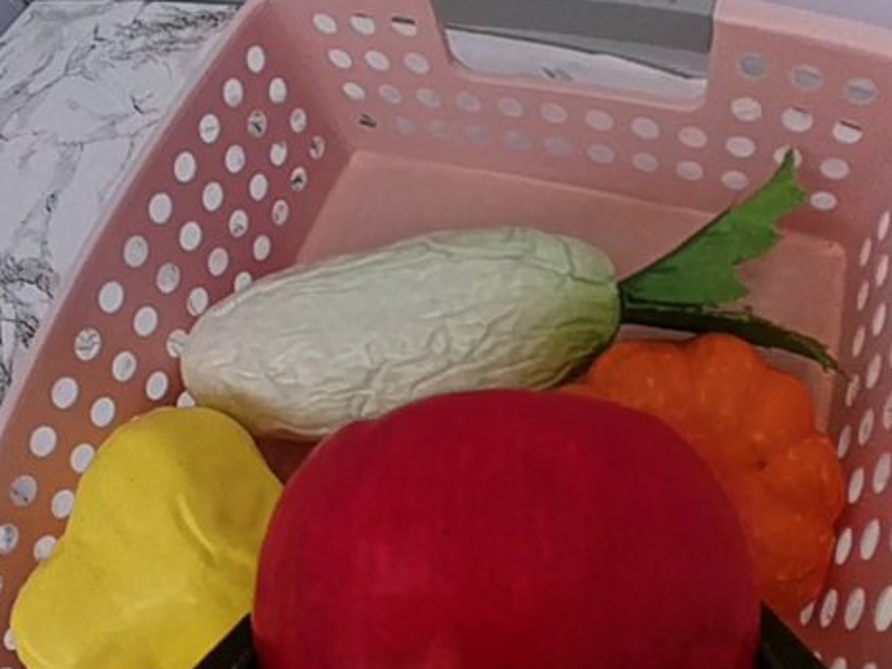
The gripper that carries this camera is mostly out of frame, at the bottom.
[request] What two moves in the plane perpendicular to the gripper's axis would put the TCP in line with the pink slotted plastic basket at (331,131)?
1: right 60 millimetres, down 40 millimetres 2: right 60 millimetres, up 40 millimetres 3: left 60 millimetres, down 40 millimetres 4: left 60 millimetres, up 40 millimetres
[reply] 4
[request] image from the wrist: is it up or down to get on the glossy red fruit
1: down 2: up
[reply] 2
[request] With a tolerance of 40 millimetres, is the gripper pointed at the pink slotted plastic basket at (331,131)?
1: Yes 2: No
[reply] 2
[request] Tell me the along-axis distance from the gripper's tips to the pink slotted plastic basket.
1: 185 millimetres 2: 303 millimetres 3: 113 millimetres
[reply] 1
